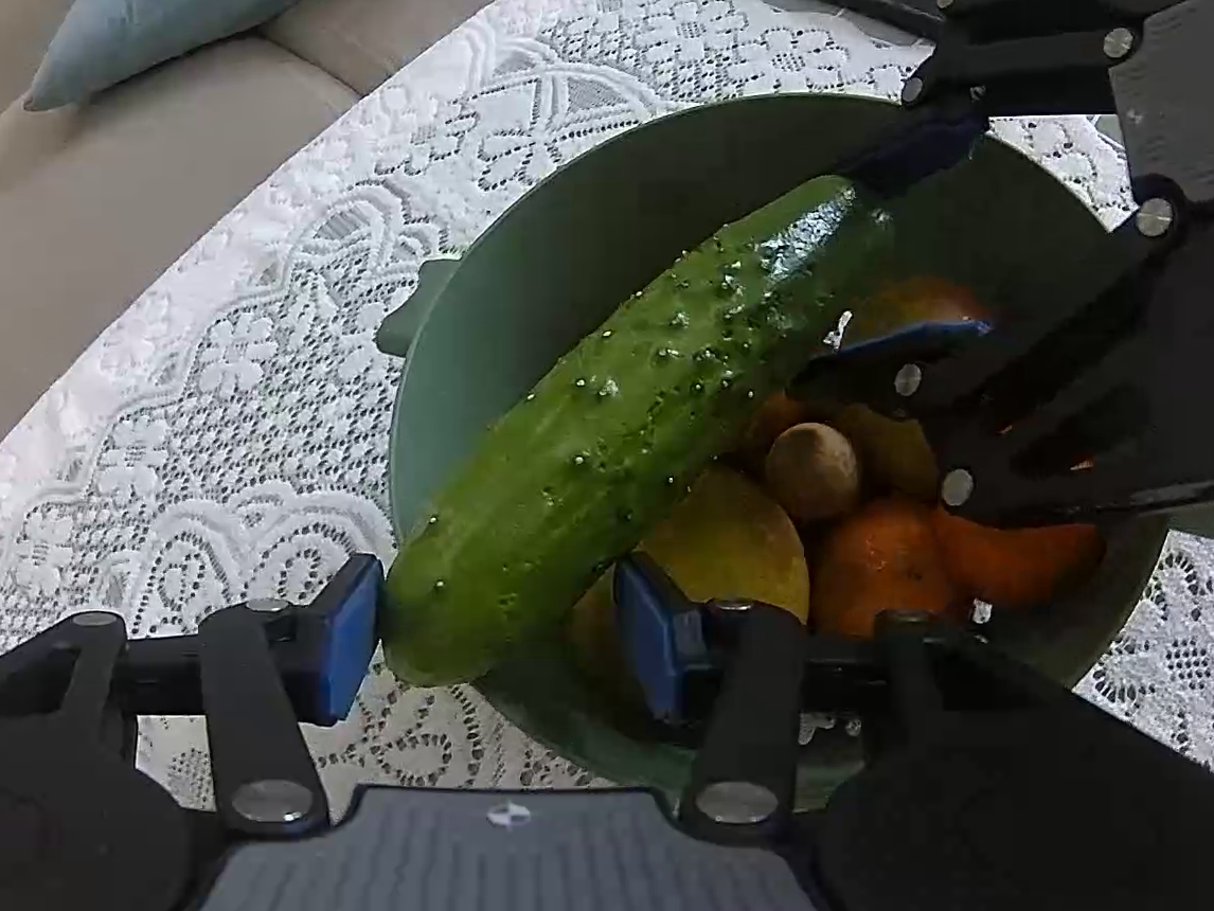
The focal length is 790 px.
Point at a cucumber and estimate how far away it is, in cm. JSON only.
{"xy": [576, 471], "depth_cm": 14.3}
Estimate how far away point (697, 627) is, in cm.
11.3
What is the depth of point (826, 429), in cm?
19.9
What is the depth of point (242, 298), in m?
0.40
